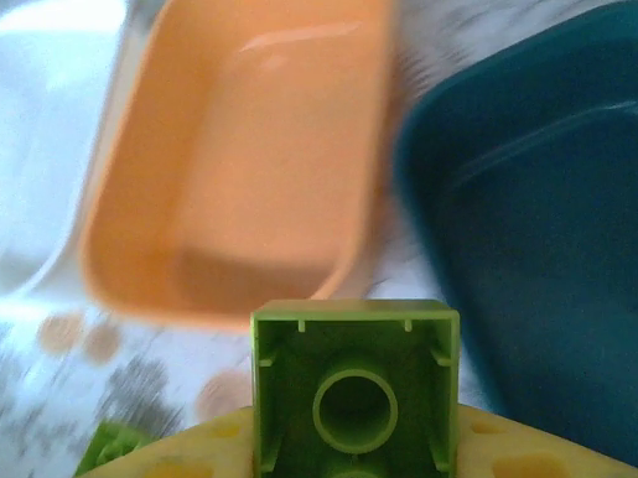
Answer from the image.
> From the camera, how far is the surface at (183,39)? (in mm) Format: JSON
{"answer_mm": 340}
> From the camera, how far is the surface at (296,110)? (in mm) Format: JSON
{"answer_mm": 336}
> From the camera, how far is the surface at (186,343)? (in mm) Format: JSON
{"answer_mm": 303}
